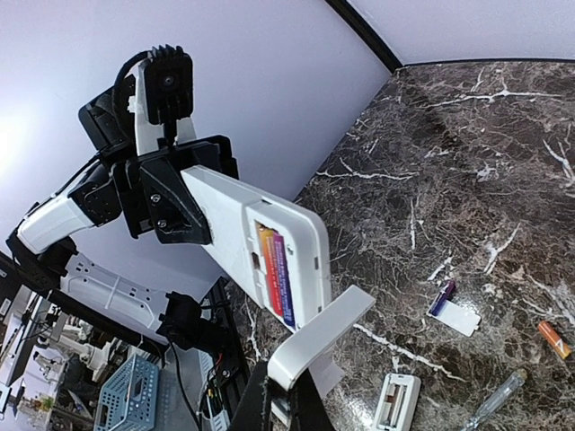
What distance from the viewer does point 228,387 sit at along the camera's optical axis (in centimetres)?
49.1

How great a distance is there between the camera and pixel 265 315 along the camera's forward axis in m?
0.540

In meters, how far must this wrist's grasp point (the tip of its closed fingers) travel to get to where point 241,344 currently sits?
0.491

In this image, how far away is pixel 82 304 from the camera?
66.5cm

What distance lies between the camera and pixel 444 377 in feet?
0.813

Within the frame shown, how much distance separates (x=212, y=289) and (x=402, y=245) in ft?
1.737

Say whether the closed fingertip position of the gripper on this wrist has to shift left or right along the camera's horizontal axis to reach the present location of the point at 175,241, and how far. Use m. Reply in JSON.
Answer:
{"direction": "left", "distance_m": 0.074}

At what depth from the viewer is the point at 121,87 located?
0.202 m

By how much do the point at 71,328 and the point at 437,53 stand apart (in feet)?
5.149

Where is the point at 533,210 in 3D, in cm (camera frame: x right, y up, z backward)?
(28.1, 0.6, -26.0)

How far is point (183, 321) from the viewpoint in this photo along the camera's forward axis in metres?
0.503

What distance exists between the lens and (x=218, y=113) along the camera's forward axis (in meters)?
0.636

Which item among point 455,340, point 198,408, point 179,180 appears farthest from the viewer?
point 198,408

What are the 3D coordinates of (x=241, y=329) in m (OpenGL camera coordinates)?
(-0.073, -0.221, -0.570)

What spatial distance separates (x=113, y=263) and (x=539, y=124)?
867 millimetres

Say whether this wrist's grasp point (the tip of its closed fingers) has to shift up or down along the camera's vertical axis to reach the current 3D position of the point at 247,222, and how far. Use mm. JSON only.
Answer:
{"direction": "up", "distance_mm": 49}

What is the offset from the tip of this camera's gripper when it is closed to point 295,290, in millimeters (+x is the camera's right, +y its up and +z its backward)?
(5, 26, -13)

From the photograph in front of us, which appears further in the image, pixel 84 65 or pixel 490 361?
pixel 84 65

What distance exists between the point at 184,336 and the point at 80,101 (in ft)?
1.721

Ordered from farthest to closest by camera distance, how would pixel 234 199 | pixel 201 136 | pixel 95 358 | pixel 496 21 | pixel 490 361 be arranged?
1. pixel 95 358
2. pixel 201 136
3. pixel 496 21
4. pixel 490 361
5. pixel 234 199

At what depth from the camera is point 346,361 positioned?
35.4 centimetres

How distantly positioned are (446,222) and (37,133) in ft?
2.585

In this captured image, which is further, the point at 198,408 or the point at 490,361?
the point at 198,408

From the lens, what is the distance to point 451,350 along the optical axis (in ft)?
0.852

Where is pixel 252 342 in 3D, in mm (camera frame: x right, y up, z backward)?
(-48, -227, -520)

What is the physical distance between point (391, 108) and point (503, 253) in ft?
1.413

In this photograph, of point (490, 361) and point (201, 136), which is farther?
point (201, 136)
